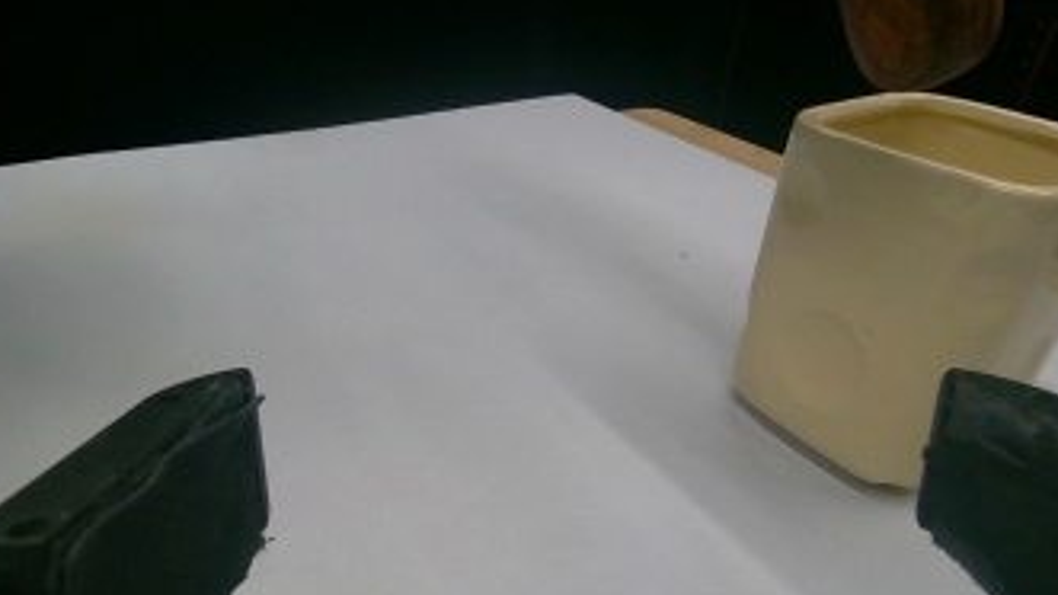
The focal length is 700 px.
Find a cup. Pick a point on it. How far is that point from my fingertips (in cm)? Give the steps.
Where the fingertips would meet: pixel (587, 401), depth ≈ 11.2 cm
Cup: pixel (928, 267), depth ≈ 18.5 cm
Ahead = object depth − fingertip depth = 18.5 − 11.2 = 7.3 cm
Right of the fingertips ≈ 9.8 cm
Down from the fingertips ≈ -3.1 cm
Distance = √(ahead² + right² + down²) = √(7.3² + 9.8² + (-3.1)²) = 12.6 cm
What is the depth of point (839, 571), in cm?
20.5
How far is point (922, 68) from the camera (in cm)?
17.5
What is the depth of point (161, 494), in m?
0.07
